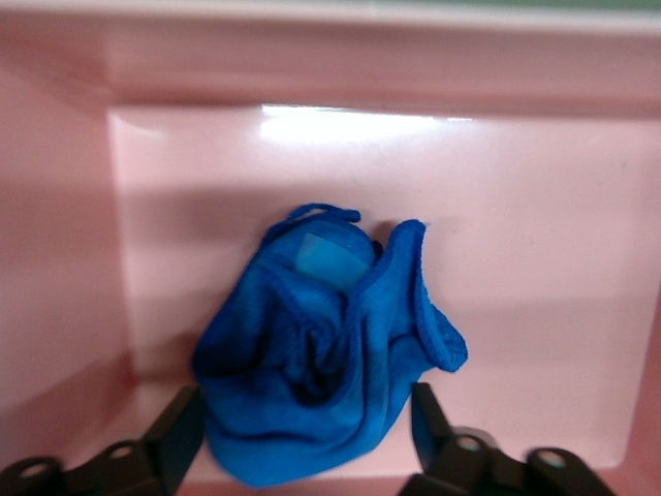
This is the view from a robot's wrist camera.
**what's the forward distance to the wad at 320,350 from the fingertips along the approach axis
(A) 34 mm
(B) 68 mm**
(A) 34 mm

